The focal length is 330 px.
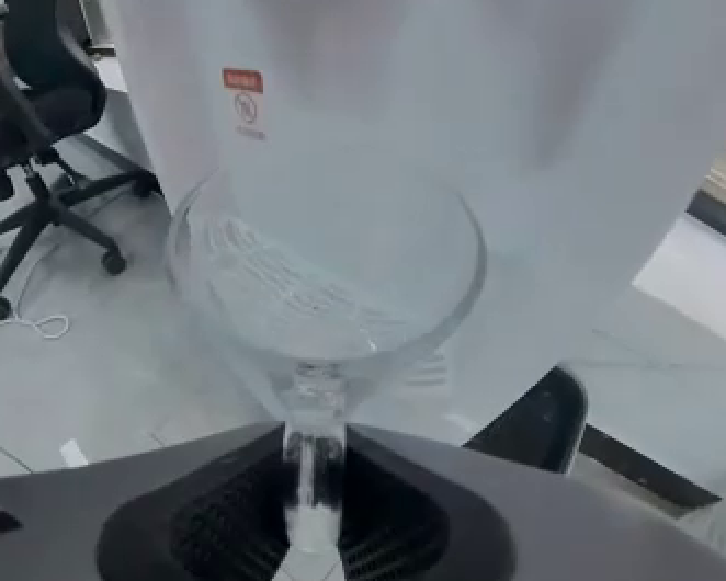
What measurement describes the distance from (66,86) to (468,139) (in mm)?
998

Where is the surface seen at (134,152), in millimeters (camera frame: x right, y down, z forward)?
(-802, -480, 941)

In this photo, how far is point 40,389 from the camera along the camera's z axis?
21.95 inches

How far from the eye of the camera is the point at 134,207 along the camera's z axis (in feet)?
3.148

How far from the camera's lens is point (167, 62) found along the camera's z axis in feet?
0.514

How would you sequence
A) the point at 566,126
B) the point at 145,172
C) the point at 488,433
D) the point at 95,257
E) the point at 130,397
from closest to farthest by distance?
1. the point at 566,126
2. the point at 488,433
3. the point at 130,397
4. the point at 95,257
5. the point at 145,172

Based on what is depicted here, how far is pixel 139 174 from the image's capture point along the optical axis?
3.245ft

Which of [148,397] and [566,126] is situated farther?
[148,397]

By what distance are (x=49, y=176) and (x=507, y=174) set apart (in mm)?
1458

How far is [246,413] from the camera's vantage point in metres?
0.625

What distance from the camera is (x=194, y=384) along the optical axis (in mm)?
643

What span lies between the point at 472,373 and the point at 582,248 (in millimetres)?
98

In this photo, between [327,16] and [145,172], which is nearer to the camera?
[327,16]

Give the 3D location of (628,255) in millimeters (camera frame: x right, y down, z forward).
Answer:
(84, -9, 91)

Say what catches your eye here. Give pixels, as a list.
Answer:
- clear plastic cup (327, 259)

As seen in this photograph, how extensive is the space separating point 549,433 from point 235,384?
58.3 centimetres

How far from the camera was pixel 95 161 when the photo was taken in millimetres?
1019

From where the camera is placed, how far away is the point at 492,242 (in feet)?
0.401
